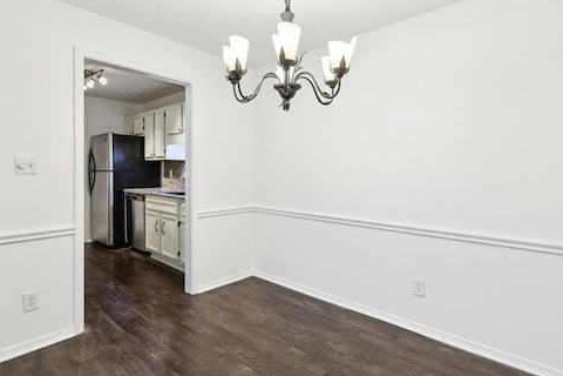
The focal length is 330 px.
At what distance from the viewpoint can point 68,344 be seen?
2.27 meters

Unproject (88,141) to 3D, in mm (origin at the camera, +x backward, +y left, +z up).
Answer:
(-5163, 3115, 753)

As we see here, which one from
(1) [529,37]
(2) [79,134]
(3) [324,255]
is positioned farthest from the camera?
(3) [324,255]

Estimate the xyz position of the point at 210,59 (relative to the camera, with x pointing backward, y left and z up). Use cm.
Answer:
(-320, 71, 129)

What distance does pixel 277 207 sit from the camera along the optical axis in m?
3.50

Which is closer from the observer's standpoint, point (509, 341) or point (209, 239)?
point (509, 341)

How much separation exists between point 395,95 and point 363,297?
5.59 feet

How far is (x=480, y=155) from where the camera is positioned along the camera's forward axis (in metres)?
2.20

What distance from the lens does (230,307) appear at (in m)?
2.90

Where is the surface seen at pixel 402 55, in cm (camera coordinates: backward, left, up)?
(-252, -94, 103)

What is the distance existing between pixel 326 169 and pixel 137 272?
2548 mm

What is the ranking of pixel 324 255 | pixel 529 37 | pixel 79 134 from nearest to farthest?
pixel 529 37
pixel 79 134
pixel 324 255

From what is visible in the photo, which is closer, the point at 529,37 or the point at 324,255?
the point at 529,37

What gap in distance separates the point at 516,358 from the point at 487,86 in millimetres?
1740

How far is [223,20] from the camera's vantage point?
2479 mm

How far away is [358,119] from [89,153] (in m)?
4.44

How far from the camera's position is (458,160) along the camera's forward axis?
229cm

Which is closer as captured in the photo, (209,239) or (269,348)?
(269,348)

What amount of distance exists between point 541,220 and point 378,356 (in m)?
1.32

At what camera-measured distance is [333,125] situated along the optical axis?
296 cm

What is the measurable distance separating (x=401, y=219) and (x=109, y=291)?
9.25 feet

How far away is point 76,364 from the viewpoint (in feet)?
6.69

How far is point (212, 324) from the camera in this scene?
258 centimetres
